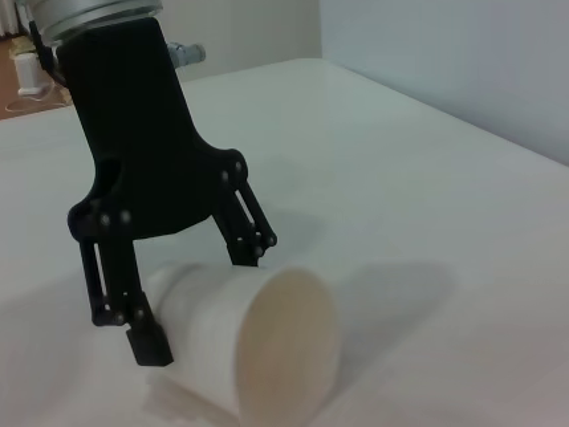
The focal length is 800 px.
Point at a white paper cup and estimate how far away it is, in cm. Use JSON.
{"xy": [255, 337], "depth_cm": 33.9}
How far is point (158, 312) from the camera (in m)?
0.34
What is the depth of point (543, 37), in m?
0.57
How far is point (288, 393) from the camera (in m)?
0.36
